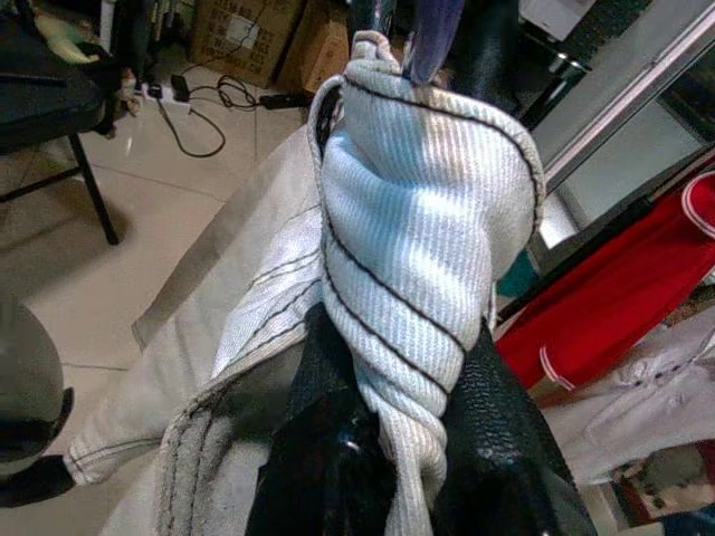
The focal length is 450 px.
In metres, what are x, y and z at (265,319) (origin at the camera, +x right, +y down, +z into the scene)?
(-0.020, 0.012, 0.097)

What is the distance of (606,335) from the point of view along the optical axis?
0.544 m

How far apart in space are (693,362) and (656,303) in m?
0.131

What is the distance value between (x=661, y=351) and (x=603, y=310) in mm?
132

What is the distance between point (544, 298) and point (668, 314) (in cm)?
25.2

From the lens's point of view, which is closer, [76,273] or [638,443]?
[638,443]

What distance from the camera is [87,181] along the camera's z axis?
886mm

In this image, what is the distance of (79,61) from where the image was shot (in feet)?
3.418

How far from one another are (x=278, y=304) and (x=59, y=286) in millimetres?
944

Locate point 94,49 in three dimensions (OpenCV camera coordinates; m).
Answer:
(-0.646, -0.525, 1.107)

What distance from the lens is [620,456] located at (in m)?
0.544

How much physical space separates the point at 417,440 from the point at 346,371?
0.013 m

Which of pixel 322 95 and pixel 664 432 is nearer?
pixel 322 95

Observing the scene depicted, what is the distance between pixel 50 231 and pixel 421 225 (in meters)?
1.061

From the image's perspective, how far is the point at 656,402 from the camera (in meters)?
0.570

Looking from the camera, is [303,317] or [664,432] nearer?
[303,317]

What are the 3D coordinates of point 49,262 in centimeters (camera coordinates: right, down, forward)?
(-60.1, 0.0, 87.9)

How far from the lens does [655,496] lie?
47.1 centimetres

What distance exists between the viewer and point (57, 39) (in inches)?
41.47

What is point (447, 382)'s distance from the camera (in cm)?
5.8

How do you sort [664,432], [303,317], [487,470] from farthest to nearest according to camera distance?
1. [664,432]
2. [303,317]
3. [487,470]

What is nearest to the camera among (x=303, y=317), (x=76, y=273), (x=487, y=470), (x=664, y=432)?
(x=487, y=470)

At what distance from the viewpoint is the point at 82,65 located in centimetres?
104.0
